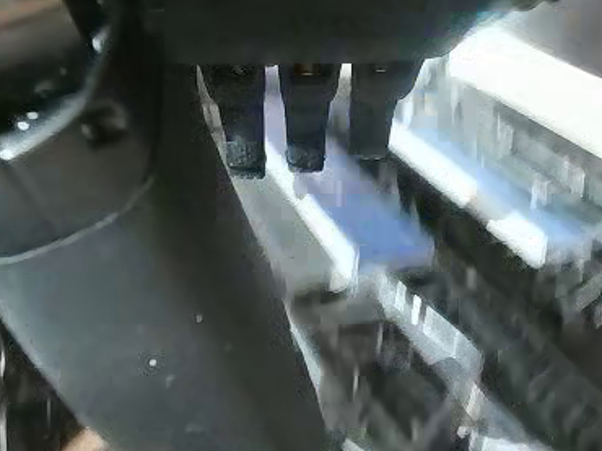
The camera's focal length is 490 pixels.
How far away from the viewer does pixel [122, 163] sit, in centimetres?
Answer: 5.3 centimetres
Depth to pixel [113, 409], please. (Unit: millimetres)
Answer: 79 millimetres
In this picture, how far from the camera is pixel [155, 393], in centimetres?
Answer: 7.7 centimetres
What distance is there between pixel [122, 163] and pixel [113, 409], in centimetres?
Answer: 4.7 centimetres
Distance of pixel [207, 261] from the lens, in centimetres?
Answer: 6.8 centimetres
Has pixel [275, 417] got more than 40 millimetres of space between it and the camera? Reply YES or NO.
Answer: YES
